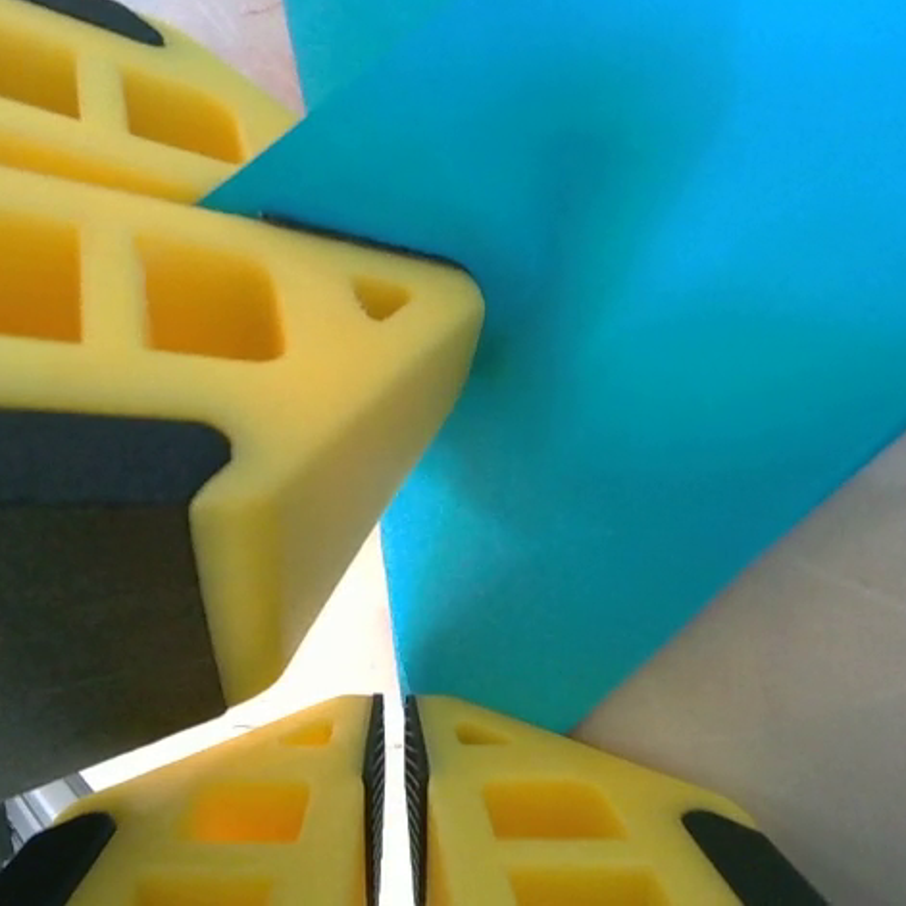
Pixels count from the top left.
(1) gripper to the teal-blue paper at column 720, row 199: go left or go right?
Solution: right
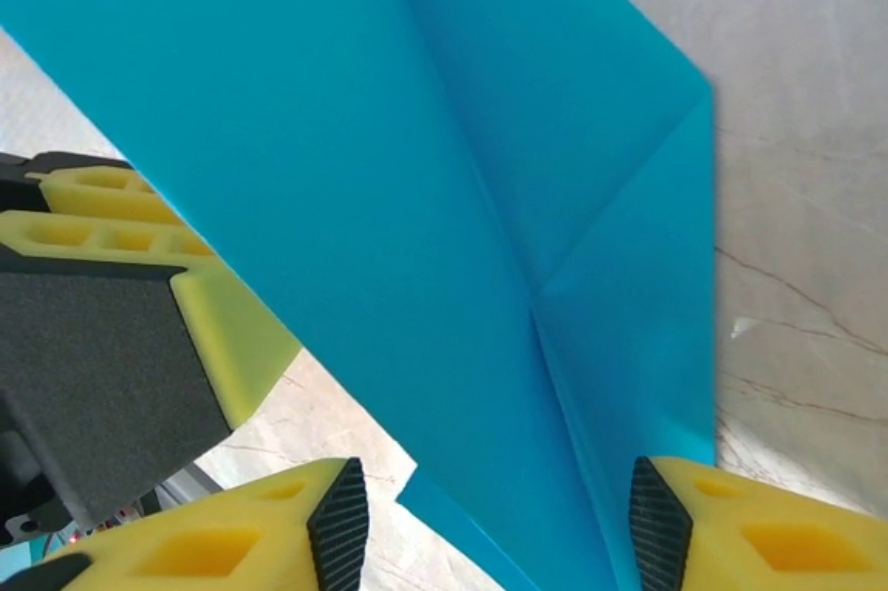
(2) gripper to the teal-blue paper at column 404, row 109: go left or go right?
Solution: left
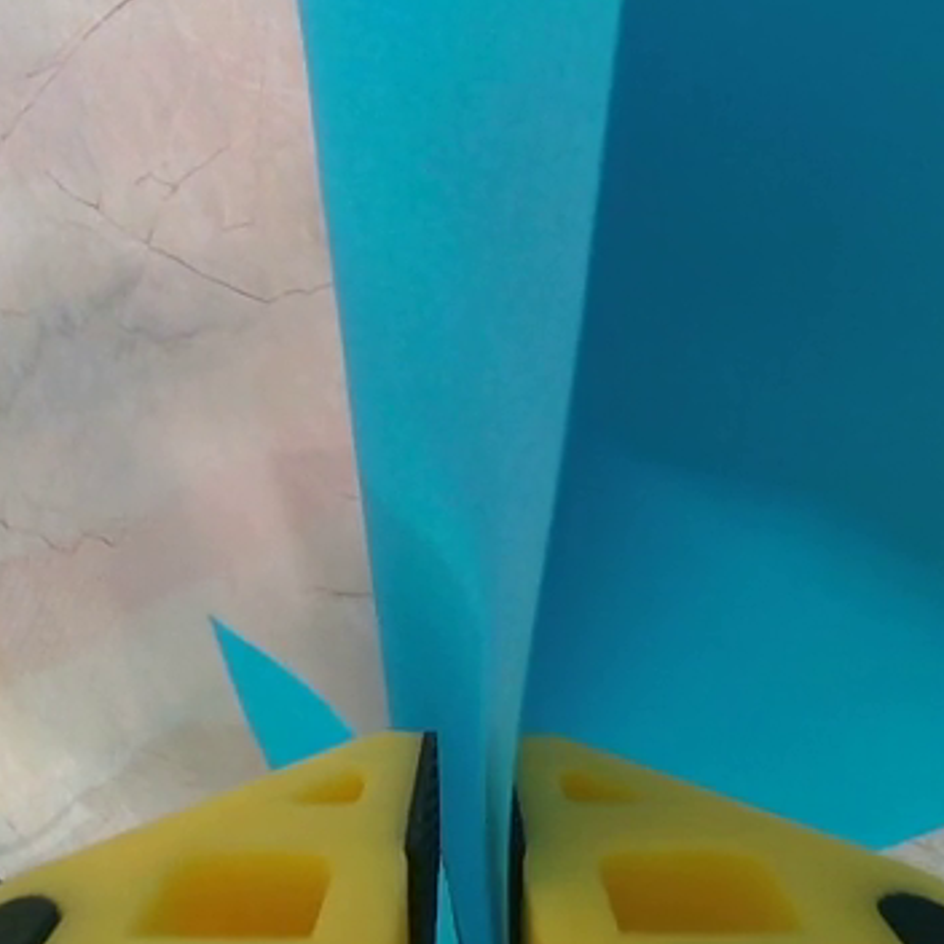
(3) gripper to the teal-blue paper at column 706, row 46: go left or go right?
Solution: right
